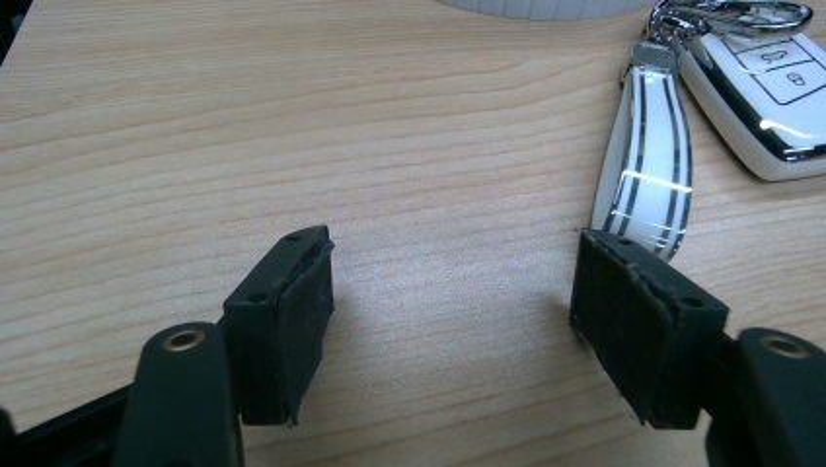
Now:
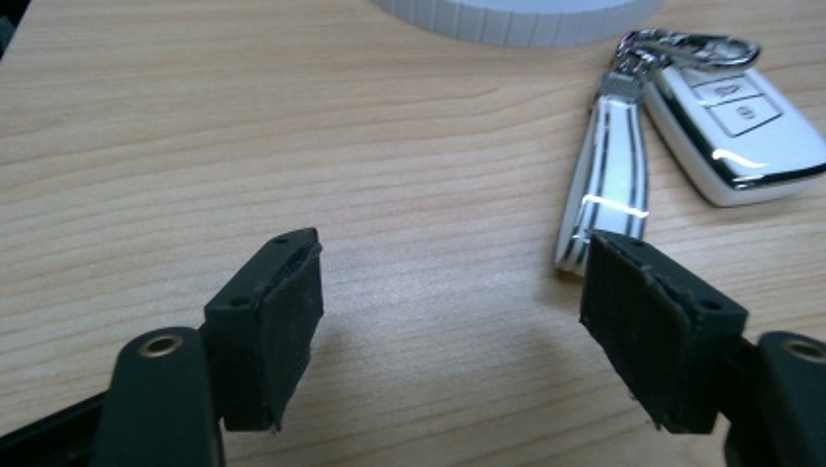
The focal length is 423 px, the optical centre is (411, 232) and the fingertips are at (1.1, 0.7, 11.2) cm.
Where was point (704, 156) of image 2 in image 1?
[749, 128]
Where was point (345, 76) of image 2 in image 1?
[363, 53]
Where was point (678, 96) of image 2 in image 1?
[720, 64]
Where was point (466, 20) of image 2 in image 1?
out of view
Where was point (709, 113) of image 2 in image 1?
[756, 81]
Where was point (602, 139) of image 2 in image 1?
[639, 111]
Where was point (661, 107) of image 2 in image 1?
[700, 77]
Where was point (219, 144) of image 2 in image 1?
[233, 124]
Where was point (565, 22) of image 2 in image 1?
out of view
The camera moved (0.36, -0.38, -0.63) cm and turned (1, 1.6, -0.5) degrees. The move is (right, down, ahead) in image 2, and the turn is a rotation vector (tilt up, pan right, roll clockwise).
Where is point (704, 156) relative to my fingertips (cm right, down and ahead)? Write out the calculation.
Same point in image 1: (749, 128)
Lens distortion: small
Without the rotation = (749, 128) rotated by (-1, -1.6, 0.5) degrees = (730, 141)
Disparity in x = 730 - 704 = 26 px
Pixels from centre = 730 - 411 = 319 px
Depth = (focal length * move right - pixels from centre * move ahead) / disparity = (423 * 0.36 - 319 * (-0.63)) / 26 = (152.28 - (-200.97)) / 26 = 353.25 / 26 = 13.6 cm
Right of the camera = (x - centre x) * depth / focal length = (704 - 411) * 13.6 / 423 = 9.4 cm
Down from the camera = (y - centre y) * depth / focal length = (156 - 232) * 13.6 / 423 = -2.4 cm
Offset = (right, down, depth) - fingertips = (9.4, -2.4, 13.6) - (1.1, 0.7, 11.2) = (8.3, -3.1, 2.4) cm
Would closing now pinch that exact spot? no
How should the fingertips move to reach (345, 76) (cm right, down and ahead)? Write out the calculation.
Same point in image 1: (363, 53)
Lens distortion: small, but there's too little parallax to triangulate reliably
Estimated depth: about 16.3 cm
Right of the camera = (x - centre x) * depth / focal length = (345 - 411) * 16.3 / 423 = -2.5 cm
Down from the camera = (y - centre y) * depth / focal length = (76 - 232) * 16.3 / 423 = -6.0 cm
Offset = (right, down, depth) - fingertips = (-2.5, -6.0, 16.3) - (1.1, 0.7, 11.2) = (-3.6, -6.7, 5.1) cm
Would closing now pinch that exact spot? no
